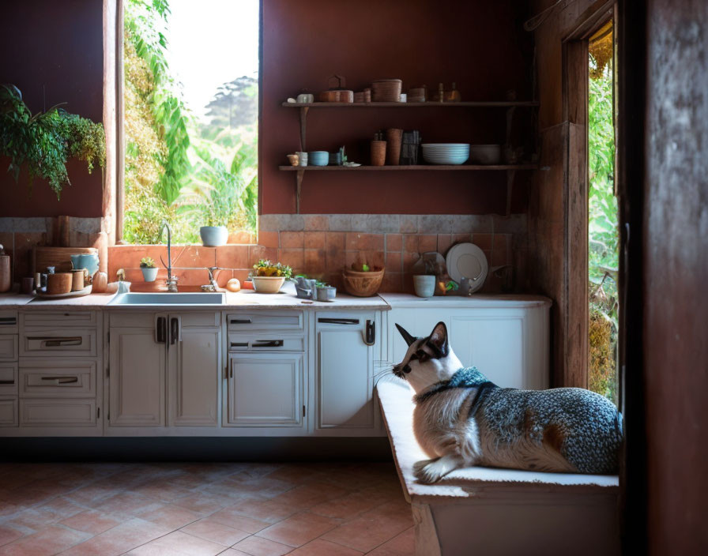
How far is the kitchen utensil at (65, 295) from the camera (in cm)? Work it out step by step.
Opposite edges: (36, 297), (91, 290)
Physical span ≈ 34.8 cm
Apparent span = √((91 − 36)² + (297 − 290)²) = 55 px
Focal length ≈ 780 px
Distance = focal length × physical span ÷ apparent span = 780 × 34.8 ÷ 55 = 493.5 cm
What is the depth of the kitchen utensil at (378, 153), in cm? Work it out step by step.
Opposite edges: (379, 140), (377, 166)
Physical span ≈ 17.5 cm
Apparent span = √((379 − 377)² + (166 − 140)²) = 26 px
Distance = focal length × physical span ÷ apparent span = 780 × 17.5 ÷ 26 = 525.0 cm
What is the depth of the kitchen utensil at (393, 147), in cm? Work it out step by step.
Opposite edges: (395, 128), (392, 165)
Physical span ≈ 24.8 cm
Apparent span = √((395 − 392)² + (165 − 128)²) = 37 px
Distance = focal length × physical span ÷ apparent span = 780 × 24.8 ÷ 37 = 522.8 cm
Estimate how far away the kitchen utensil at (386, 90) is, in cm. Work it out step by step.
Opposite edges: (371, 90), (401, 90)
Physical span ≈ 20.1 cm
Apparent span = 401 − 371 = 30 px
Distance = focal length × physical span ÷ apparent span = 780 × 20.1 ÷ 30 = 522.6 cm
